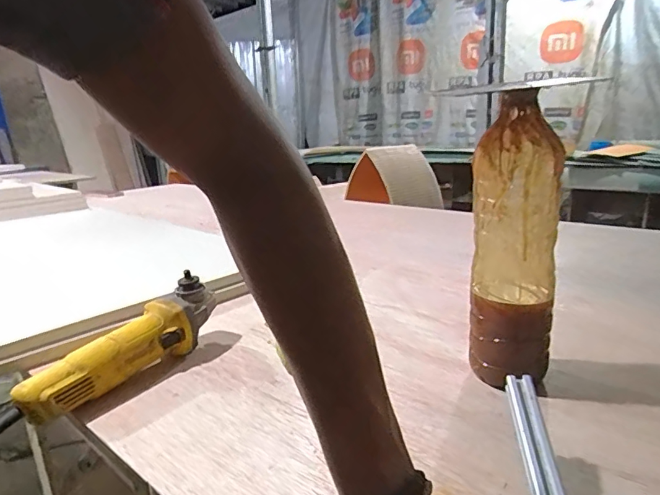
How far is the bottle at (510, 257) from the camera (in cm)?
49.7
